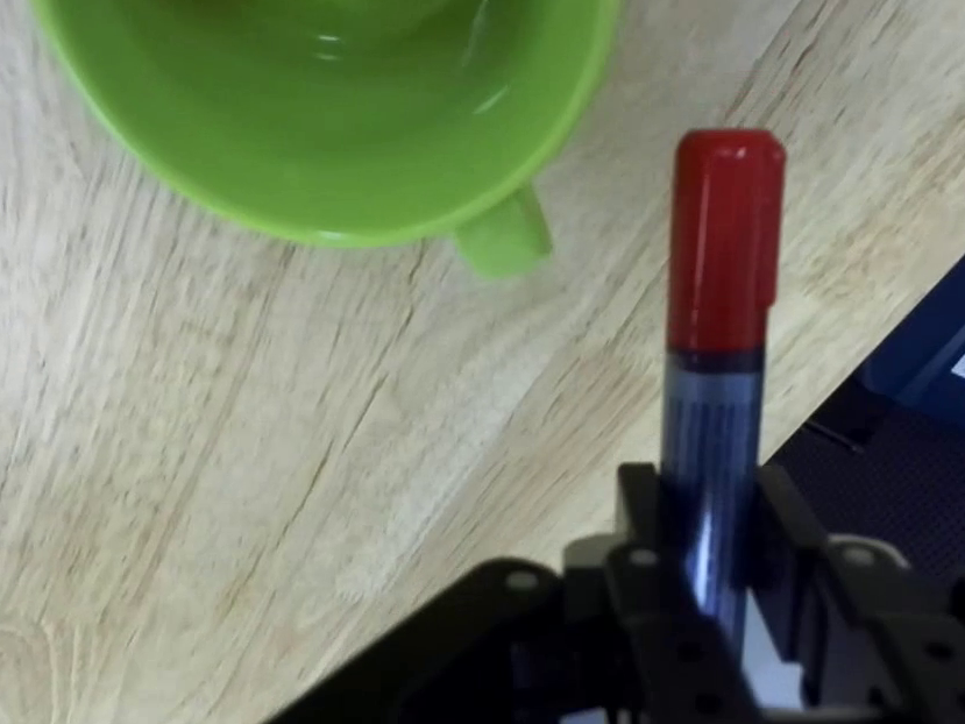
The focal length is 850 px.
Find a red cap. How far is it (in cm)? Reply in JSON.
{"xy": [731, 161], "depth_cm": 13.9}
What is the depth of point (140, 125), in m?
0.135
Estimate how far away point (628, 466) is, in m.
0.165
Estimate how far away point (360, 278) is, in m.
0.269
